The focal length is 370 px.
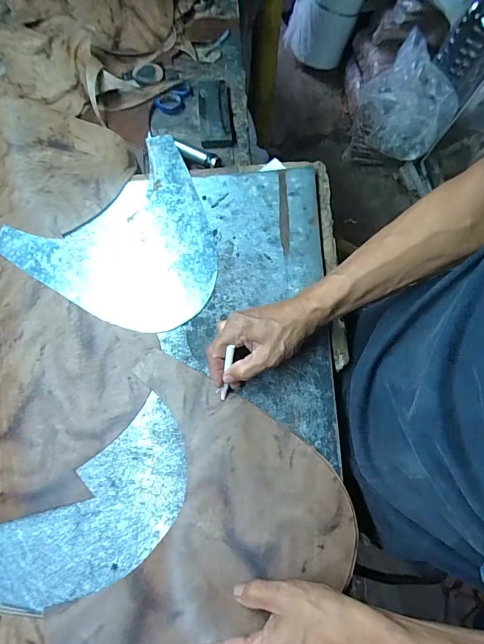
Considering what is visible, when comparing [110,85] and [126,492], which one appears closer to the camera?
[126,492]

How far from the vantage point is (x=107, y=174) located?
58.5 centimetres

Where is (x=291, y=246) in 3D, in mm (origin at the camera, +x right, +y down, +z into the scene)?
(68, -104, 520)

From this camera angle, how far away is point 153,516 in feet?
1.335

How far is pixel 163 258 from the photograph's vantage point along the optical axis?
20.62 inches

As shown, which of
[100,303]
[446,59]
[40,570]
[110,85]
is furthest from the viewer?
[446,59]

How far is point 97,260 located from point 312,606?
474mm

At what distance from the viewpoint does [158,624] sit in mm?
343

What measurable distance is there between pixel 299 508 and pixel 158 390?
20.8 centimetres

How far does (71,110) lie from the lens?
0.660 m

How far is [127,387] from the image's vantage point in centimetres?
45.7

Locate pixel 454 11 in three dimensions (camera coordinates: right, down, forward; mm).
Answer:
(802, -1175, 1452)

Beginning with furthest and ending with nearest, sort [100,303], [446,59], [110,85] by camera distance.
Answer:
[446,59]
[110,85]
[100,303]

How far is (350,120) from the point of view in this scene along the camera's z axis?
1.832 metres

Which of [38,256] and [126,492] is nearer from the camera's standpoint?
[126,492]

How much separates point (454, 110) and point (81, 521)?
5.816 feet

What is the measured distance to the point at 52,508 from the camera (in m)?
0.407

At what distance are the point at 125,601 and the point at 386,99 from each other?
1.803 meters

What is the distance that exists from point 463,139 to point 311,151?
64.8 cm

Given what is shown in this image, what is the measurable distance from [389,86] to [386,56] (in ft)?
0.489

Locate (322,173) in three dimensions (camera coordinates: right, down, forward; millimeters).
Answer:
(118, -220, 559)

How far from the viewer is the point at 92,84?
62.3cm
